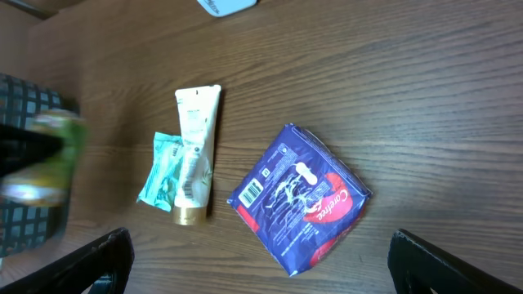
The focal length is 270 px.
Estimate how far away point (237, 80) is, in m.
0.414
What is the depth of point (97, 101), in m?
0.599
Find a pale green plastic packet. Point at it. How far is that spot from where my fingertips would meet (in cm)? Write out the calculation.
Where the fingertips would meet: at (258, 242), depth ~ 9.5 cm
Pale green plastic packet: at (157, 194), depth ~ 39.3 cm
Forward = object depth - fingertip depth = 39.3 - 9.5 = 29.8 cm
Right of the fingertips ~ -15.1 cm
Down from the fingertips ~ 3.8 cm
Straight-line distance = sqrt(forward**2 + right**2 + down**2) = sqrt(29.8**2 + (-15.1)**2 + 3.8**2) = 33.6 cm
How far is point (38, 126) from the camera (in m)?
0.360
